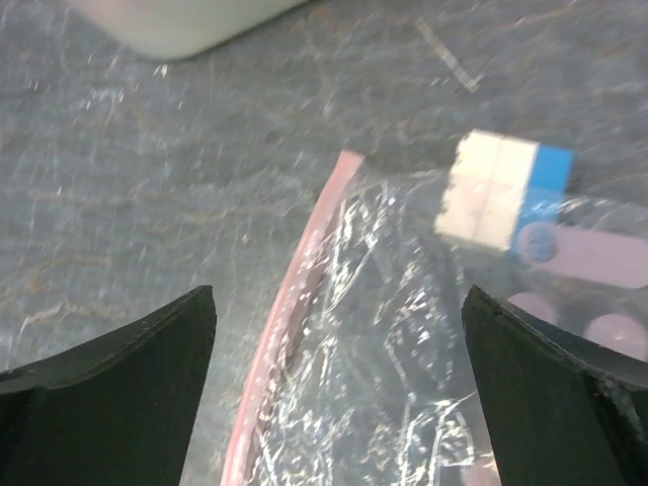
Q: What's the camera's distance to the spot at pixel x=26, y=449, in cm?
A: I'd say 6.2 centimetres.
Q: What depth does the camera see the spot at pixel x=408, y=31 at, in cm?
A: Around 30.6 centimetres.
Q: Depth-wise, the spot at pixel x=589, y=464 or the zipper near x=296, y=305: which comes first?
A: The closer one is the spot at pixel x=589, y=464.
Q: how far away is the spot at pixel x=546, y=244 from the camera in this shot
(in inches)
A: 9.2 inches or so.
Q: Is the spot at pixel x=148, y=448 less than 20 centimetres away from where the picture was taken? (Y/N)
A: Y
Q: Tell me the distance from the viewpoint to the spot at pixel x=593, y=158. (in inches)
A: The depth is 10.3 inches.
